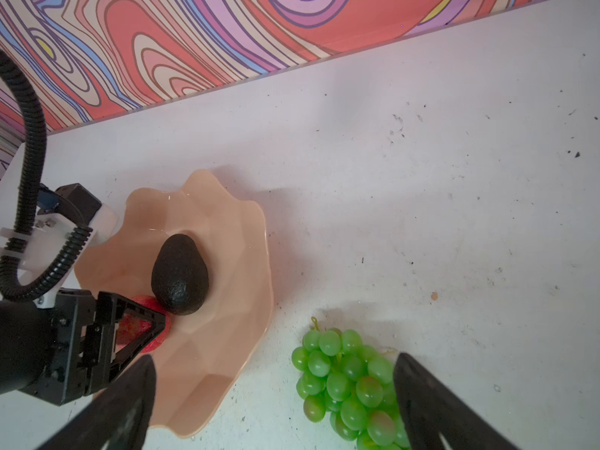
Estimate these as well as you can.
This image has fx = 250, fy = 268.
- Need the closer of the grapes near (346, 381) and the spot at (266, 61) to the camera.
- The grapes near (346, 381).
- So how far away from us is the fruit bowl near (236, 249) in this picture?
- 297 mm.
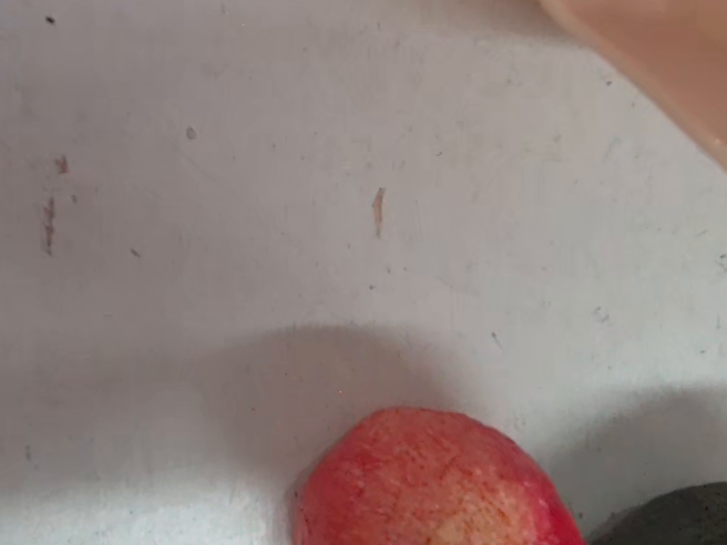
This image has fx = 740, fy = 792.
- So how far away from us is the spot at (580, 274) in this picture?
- 184 mm.
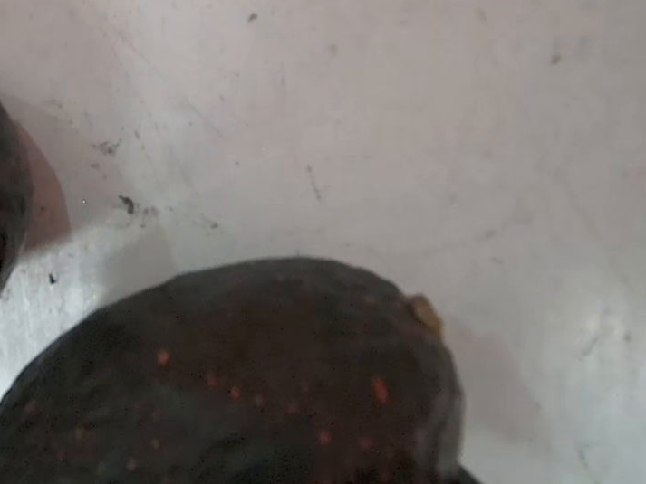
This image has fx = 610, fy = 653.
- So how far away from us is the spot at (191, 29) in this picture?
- 109 mm.
